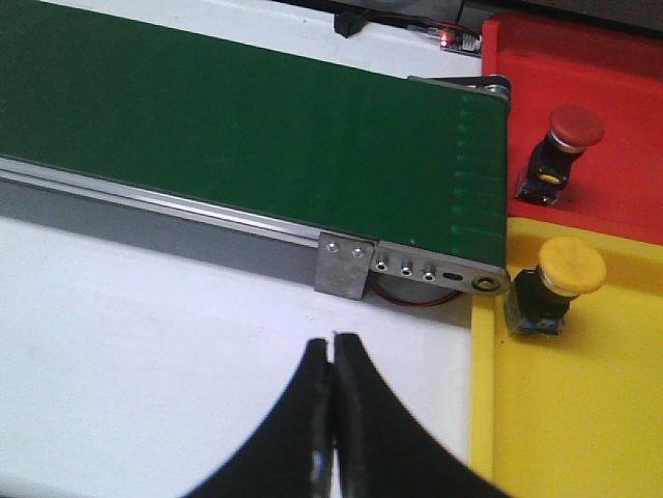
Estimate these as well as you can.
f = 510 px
In the wrist camera image, does the red button at 576,125 need to be moved right or left to be at the green conveyor belt at 303,140?
a) right
b) left
b
Moving the red tray at 557,62 horizontally to reach the green conveyor belt at 303,140: right or left?
a) right
b) left
b
Does the red button at 576,125 have a width below 80 mm?
a) Yes
b) No
a
The red tray at 557,62 doesn't move. Which direction in the frame, up or down, does the green conveyor belt at 303,140 have to travel to reach it?
a) up
b) down
a
The red tray at 557,62 stays put while the green conveyor belt at 303,140 is moved to it. Is that move closer to the camera or farther from the camera?
a) closer
b) farther
b
